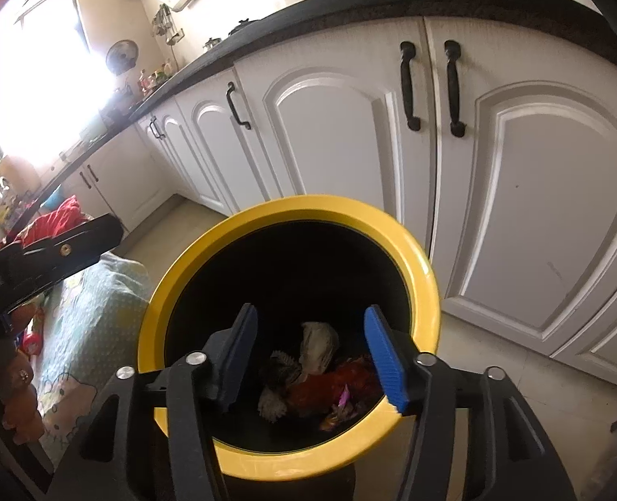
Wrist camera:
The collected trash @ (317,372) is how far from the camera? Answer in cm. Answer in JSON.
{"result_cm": 34.8}
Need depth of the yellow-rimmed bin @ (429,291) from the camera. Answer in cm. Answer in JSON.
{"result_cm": 15.5}
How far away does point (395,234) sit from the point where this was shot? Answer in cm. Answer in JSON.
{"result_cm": 20.2}
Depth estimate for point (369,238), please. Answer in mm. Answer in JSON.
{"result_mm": 231}
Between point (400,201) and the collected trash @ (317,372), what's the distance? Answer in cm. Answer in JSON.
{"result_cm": 31.5}
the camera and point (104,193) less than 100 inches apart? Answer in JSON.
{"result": true}
